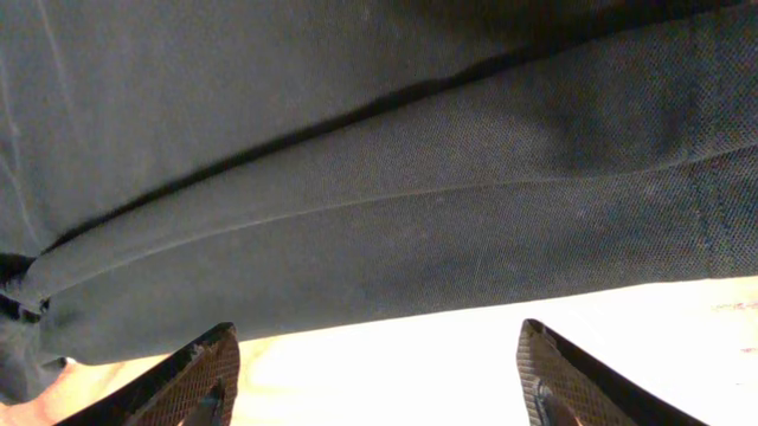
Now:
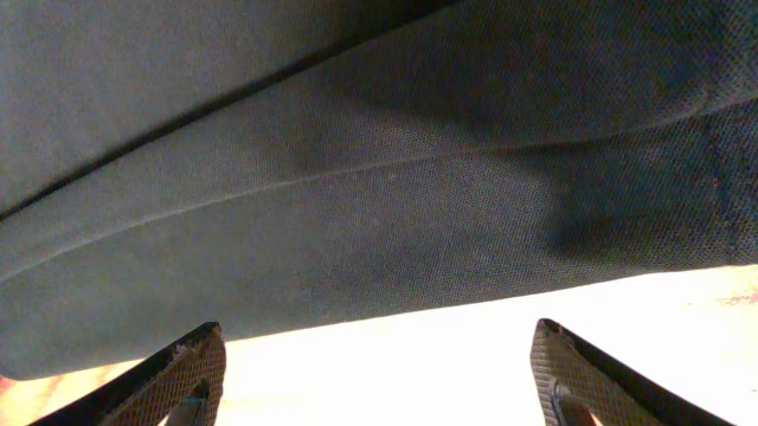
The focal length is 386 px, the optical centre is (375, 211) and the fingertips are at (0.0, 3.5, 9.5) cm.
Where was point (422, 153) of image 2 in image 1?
[466, 183]
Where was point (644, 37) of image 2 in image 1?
[642, 104]
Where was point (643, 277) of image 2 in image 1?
[643, 286]
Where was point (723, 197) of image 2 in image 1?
[703, 225]
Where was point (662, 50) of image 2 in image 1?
[655, 118]
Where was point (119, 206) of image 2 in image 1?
[204, 217]
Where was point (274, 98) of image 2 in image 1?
[347, 135]
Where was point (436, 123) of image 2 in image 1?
[477, 161]
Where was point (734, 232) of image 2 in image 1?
[712, 252]
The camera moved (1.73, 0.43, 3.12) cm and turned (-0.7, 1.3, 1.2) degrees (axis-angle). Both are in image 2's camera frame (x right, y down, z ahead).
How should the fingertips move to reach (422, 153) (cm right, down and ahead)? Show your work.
In image 1: (466, 183)
Lens distortion: small
Without the rotation = (466, 183) rotated by (0.7, -1.3, -1.2) degrees = (456, 177)
Shift in x = 456 - 422 = 34 px
Pixels from centre = 456 - 375 = 81 px
Depth = (focal length · move right - pixels from centre · move ahead) / shift = (386 · 1.73 - 81 · 3.12) / 34 = (667.78 - 252.72) / 34 = 415.06 / 34 = 12.2 cm
Right of the camera = (x - centre x) · depth / focal length = (422 - 375) · 12.2 / 386 = 1.5 cm
Down from the camera = (y - centre y) · depth / focal length = (153 - 211) · 12.2 / 386 = -1.8 cm
From the fingertips = (right, down, depth) - fingertips = (1.5, -1.8, 12.2) - (0.0, 3.5, 9.5) = (1.5, -5.3, 2.7) cm
If I closed now, would that point be between the fingertips? no
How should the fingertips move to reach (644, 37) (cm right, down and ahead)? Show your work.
In image 1: (642, 104)
Lens distortion: small
Without the rotation = (642, 104) rotated by (0.7, -1.3, -1.2) degrees = (628, 95)
Shift in y = 95 - 37 = 58 px
Pixels from centre = 95 - 211 = -116 px
Depth = (focal length · move down - pixels from centre · move ahead) / shift = (386 · 0.43 - (-116) · 3.12) / 58 = (165.98 - (-361.92)) / 58 = 527.9 / 58 = 9.1 cm
Right of the camera = (x - centre x) · depth / focal length = (644 - 375) · 9.1 / 386 = 6.3 cm
Down from the camera = (y - centre y) · depth / focal length = (37 - 211) · 9.1 / 386 = -4.1 cm
From the fingertips = (right, down, depth) - fingertips = (6.3, -4.1, 9.1) - (0.0, 3.5, 9.5) = (6.3, -7.6, -0.4) cm
If I closed now, would that point be between the fingertips? no
